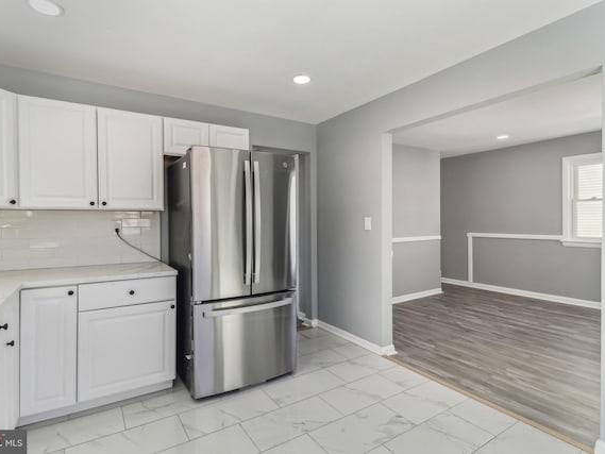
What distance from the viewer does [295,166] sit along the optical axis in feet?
8.73

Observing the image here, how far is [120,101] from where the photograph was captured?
2.72 meters

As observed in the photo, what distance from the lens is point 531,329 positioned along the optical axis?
3837mm

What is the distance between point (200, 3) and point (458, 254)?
19.6ft

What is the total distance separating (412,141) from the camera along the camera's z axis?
491 cm

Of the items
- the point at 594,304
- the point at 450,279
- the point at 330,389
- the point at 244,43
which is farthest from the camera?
the point at 450,279

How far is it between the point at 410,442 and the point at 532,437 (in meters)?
0.72

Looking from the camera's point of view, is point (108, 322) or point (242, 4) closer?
point (242, 4)

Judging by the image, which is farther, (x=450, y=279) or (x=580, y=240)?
(x=450, y=279)

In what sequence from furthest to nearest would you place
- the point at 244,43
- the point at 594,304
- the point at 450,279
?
1. the point at 450,279
2. the point at 594,304
3. the point at 244,43

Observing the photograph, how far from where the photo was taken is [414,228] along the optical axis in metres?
5.31

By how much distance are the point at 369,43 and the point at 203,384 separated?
2573 millimetres

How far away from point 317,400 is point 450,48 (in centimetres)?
259

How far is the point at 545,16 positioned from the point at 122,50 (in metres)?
2.58

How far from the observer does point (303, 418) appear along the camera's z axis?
2.14 metres

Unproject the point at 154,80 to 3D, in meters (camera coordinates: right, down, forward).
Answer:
(-1.19, -1.18, 2.61)

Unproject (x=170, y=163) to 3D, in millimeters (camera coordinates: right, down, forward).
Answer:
(-1152, -556, 2834)

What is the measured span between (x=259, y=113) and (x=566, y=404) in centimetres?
352

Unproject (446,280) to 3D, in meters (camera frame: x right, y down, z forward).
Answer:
(2.80, 1.04, 6.49)

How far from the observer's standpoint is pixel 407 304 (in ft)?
16.3

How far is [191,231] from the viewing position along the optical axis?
2.27 metres

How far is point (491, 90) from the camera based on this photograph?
223 centimetres

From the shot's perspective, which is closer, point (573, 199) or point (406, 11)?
point (406, 11)
